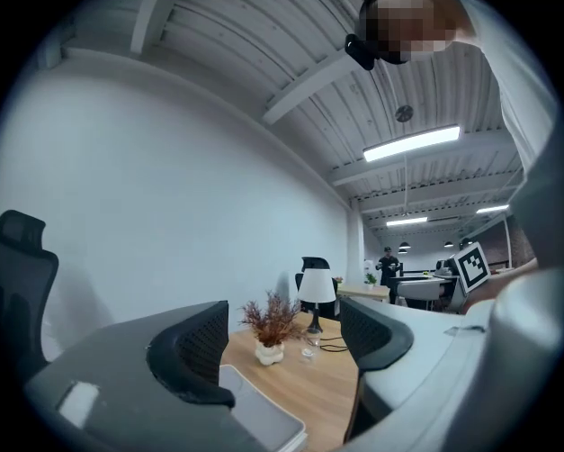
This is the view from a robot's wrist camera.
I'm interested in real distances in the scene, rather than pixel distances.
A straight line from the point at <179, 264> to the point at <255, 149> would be 51.9 in long.
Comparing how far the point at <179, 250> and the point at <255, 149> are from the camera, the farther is the point at <255, 149>.
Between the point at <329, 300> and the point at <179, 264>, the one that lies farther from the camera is the point at <179, 264>.
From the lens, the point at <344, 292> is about 72.8 in away.
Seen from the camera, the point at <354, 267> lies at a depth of 111.5 in.
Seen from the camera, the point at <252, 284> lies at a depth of 46.8 in.
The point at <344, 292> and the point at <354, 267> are 48.2 in apart.
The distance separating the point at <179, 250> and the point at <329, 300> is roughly 39.5 in.
